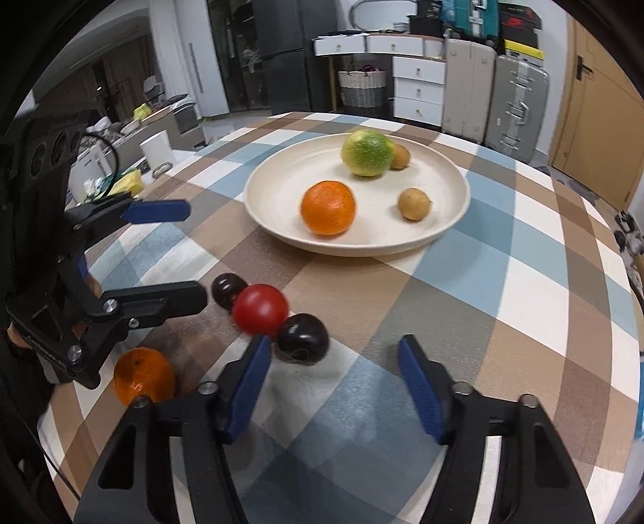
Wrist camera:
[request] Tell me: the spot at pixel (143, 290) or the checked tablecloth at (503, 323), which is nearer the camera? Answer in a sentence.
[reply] Between the spot at pixel (143, 290) and the checked tablecloth at (503, 323), the one more in the foreground is the spot at pixel (143, 290).
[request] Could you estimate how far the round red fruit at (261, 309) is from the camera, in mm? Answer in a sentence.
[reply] As far as I can tell, the round red fruit at (261, 309) is 122 mm from the camera.
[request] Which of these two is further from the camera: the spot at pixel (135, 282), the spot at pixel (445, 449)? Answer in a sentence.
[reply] Of the spot at pixel (135, 282) and the spot at pixel (445, 449), the more distant from the viewpoint is the spot at pixel (135, 282).
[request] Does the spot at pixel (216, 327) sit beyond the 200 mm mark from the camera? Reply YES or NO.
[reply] NO
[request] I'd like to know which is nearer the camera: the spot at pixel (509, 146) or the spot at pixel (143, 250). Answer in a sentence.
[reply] Between the spot at pixel (509, 146) and the spot at pixel (143, 250), the lens is nearest to the spot at pixel (143, 250).
